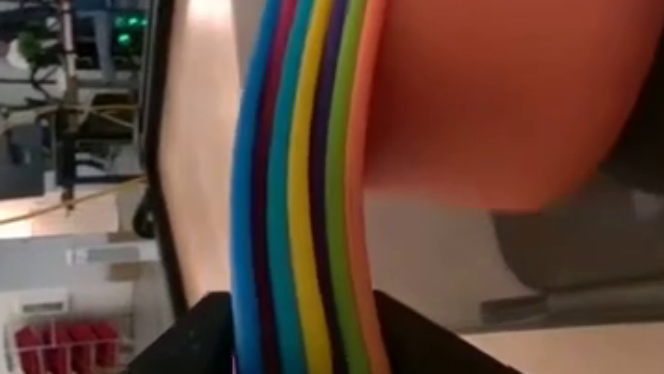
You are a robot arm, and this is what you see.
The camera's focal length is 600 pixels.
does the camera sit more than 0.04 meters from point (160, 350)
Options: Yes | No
Yes
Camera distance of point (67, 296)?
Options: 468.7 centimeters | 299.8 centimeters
468.7 centimeters
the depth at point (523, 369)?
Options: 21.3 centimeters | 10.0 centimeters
21.3 centimeters
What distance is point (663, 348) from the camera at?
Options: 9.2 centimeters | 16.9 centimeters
16.9 centimeters
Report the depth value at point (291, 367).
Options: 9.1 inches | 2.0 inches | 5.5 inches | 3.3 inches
3.3 inches
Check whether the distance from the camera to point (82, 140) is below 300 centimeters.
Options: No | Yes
No
